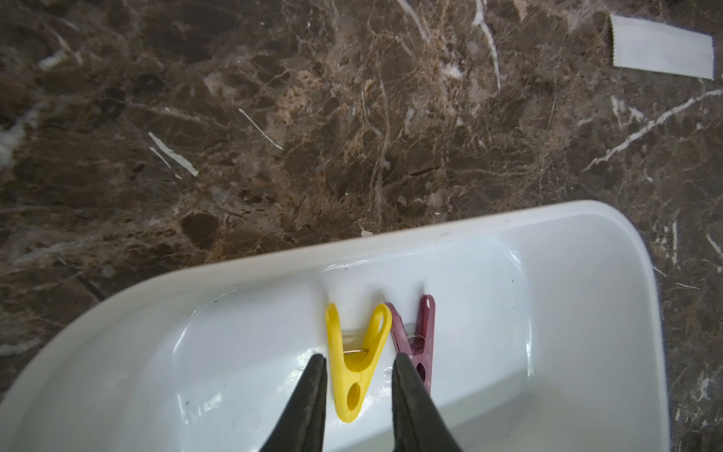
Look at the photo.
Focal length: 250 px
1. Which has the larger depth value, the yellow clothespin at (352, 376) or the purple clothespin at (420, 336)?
the purple clothespin
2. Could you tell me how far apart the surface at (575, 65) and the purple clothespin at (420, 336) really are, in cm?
around 23.2 cm
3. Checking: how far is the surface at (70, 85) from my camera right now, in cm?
around 10.9 cm
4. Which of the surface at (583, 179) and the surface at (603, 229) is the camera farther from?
the surface at (583, 179)
